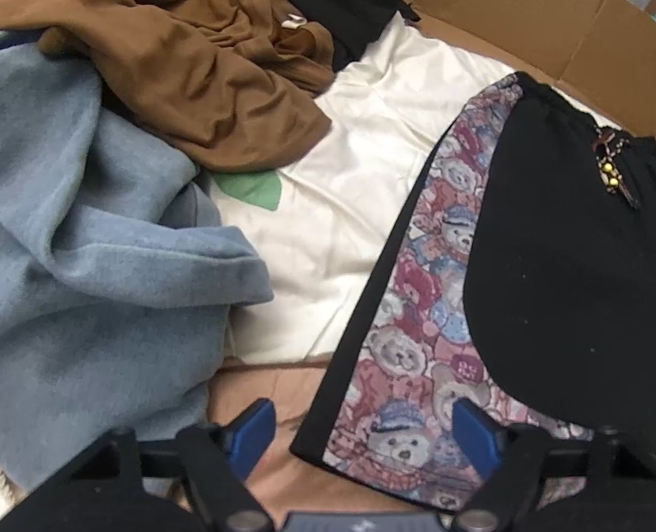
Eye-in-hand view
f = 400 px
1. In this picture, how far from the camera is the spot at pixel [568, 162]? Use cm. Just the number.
37.4
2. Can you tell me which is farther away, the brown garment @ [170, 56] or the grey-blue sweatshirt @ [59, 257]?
brown garment
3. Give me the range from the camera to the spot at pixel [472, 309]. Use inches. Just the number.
10.8
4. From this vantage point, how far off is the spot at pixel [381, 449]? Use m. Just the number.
0.206
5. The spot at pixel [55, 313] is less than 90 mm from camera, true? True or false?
False.
